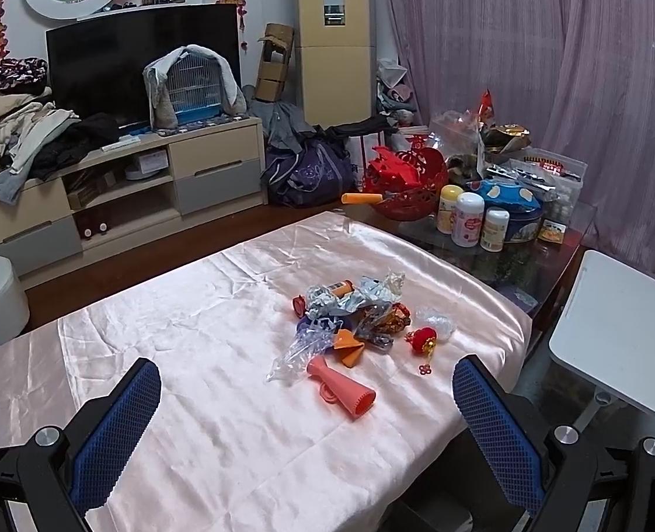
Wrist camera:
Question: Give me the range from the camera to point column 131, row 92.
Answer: Close to 1.48 m.

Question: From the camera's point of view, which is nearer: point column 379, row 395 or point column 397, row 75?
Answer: Point column 379, row 395 is nearer.

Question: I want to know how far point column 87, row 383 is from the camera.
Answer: 0.39 m.

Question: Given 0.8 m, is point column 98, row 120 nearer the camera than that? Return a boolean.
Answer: false

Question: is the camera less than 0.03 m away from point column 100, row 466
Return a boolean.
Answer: false

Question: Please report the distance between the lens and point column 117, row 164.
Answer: Looks like 1.44 m.

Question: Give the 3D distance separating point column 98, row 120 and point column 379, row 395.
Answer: About 1.62 m.

